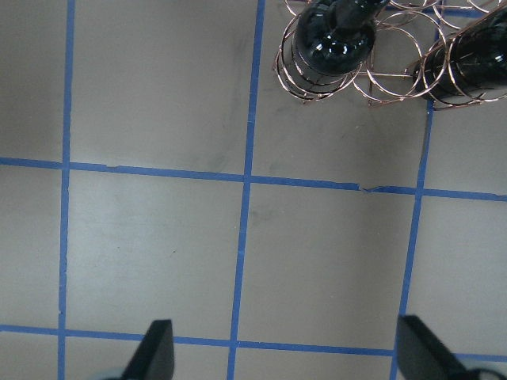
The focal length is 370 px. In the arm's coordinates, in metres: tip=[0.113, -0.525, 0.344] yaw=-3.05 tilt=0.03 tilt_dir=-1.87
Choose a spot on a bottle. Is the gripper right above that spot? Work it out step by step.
Bottle: pixel (333, 39)
Spot straight below the gripper: (262, 215)
Error right in the image ≈ 0.057 m
Error up in the image ≈ 0.174 m
Image right, in the arm's axes = (cos(yaw), sin(yaw)) = (cos(-3.05), sin(-3.05)) = (-0.996, -0.091)
Image up, in the arm's axes = (-sin(yaw), cos(yaw)) = (0.091, -0.996)
Move = error right · image right + error up · image up = 0.057 · (-0.996, -0.091) + 0.174 · (0.091, -0.996) = (-0.041, -0.178) m
Target = tip + move = (0.113, -0.525) + (-0.041, -0.178) = (0.072, -0.703) m
Distance to move = √((-0.041)² + (-0.178)²) = 0.183 m
Lined up (within 0.02 m)? 0.183 ≥ 0.02, so no
